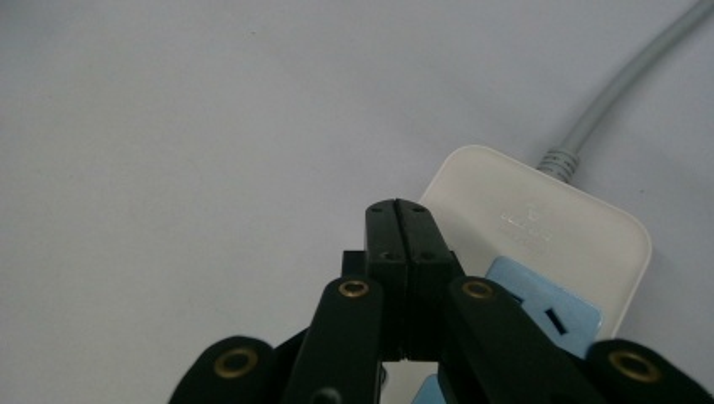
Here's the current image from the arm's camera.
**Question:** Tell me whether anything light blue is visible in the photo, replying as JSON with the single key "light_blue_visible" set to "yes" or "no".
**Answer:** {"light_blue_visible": "yes"}

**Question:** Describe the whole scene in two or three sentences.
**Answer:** A white power strip with light blue socket panels lies on a plain, pale surface, with a grey cord leading away from one end. A black gripper with brass-coloured rings at its joints reaches in from the bottom of the picture, covering part of the strip. The rest of the surface is mostly empty.

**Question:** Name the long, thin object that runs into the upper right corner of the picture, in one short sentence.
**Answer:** It is a grey cable.

**Question:** Estimate the distance that separates the white power strip at column 539, row 228 and the spot at pixel column 477, row 154.
**Answer:** 1.3 inches

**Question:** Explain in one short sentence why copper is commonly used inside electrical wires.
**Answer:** Copper is commonly used because it conducts electricity very well and bends easily.

